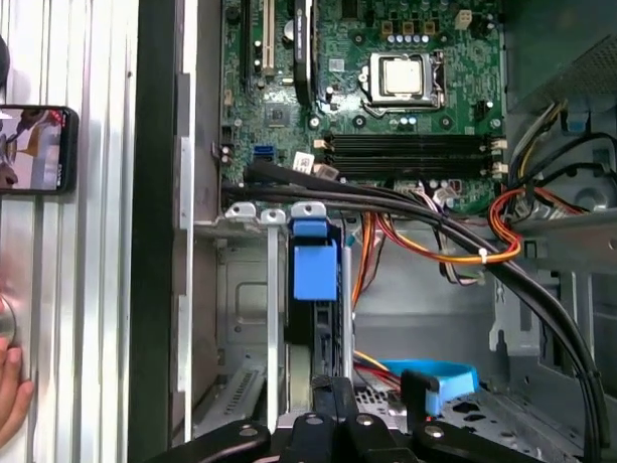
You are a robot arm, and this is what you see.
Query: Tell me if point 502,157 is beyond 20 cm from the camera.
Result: Yes
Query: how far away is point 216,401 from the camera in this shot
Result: 26.1 cm
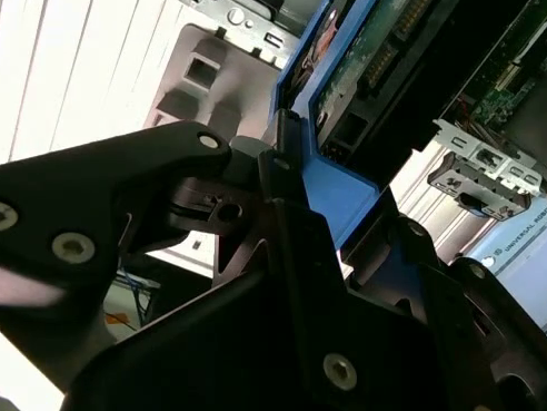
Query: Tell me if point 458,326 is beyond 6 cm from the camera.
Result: Yes
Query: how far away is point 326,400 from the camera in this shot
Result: 6.2 cm
